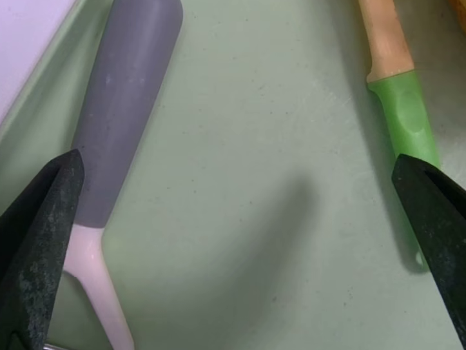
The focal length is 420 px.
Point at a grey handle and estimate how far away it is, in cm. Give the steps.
Position in the image: (144, 24)
Endpoints: (86, 90), (150, 111)
Size in pixels = sqrt((150 - 86)**2 + (111 - 90)**2) = 67 px
Real size ~ 2.2 cm
Depth = focal length * real size / size in pixels = 420 * 2.2 / 67 = 13.8 cm
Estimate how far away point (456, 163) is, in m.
0.163
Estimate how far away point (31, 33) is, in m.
0.154
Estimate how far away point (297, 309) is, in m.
0.160
